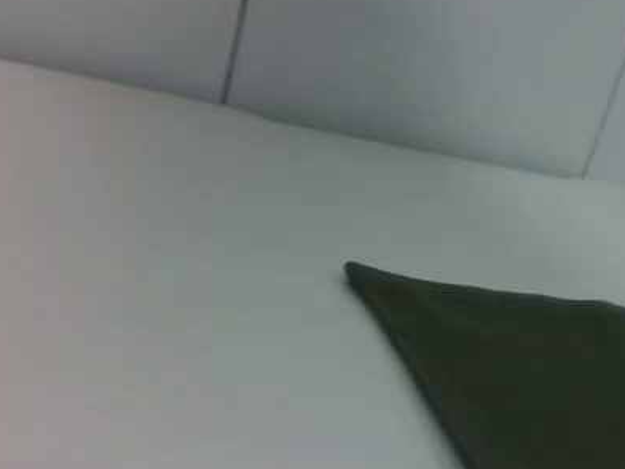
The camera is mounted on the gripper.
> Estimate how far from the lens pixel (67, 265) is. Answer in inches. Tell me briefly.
In this image, the depth of pixel (67, 265) is roughly 20.6 inches.
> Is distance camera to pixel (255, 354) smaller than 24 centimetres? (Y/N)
N
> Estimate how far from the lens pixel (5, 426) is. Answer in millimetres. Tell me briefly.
The distance between the lens and pixel (5, 426) is 374 millimetres.
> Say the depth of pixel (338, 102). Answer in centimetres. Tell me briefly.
Pixel (338, 102) is at a depth of 94.0 centimetres.
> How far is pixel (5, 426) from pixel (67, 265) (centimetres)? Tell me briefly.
The estimated distance from pixel (67, 265) to pixel (5, 426) is 15.9 centimetres.
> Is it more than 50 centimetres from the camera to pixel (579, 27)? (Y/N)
Y
